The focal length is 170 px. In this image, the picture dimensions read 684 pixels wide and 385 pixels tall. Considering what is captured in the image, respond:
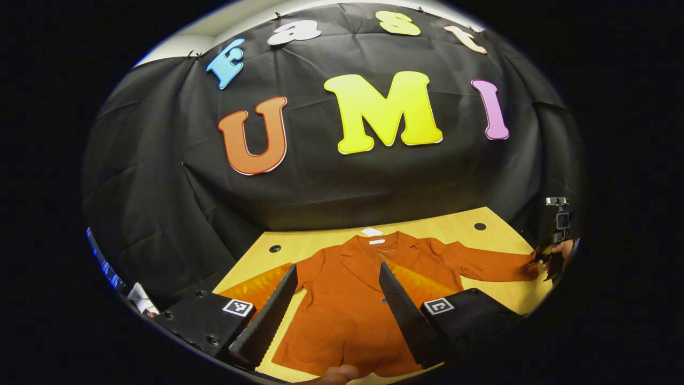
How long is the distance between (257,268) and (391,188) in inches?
23.37

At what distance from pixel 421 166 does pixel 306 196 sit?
16.59 inches

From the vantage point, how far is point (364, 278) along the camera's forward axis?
16.99 inches

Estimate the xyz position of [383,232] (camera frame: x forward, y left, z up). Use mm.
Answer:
(631, -166, -157)

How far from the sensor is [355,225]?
68.4cm

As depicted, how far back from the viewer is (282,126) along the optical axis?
1.723 feet

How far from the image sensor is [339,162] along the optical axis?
54.7 centimetres

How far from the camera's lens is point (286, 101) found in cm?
49.4

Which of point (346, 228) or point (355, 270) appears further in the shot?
point (346, 228)

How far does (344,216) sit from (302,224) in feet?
0.634

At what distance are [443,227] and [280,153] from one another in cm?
67.8

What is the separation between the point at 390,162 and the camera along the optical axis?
0.524 meters

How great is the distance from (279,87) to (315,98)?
0.165m

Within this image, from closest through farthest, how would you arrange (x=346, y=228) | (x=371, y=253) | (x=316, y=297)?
(x=316, y=297) → (x=371, y=253) → (x=346, y=228)

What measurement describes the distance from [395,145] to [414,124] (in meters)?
0.108

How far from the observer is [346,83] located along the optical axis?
17.23 inches

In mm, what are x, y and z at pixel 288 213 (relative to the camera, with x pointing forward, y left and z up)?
(672, 213, -77)

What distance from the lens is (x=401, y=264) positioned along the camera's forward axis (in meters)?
0.456

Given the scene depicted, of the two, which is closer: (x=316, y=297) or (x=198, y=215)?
(x=316, y=297)

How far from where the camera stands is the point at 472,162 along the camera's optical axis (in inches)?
19.22

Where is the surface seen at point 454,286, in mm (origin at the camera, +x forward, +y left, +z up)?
(309, -296, -266)

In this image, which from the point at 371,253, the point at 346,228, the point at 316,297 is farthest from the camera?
the point at 346,228
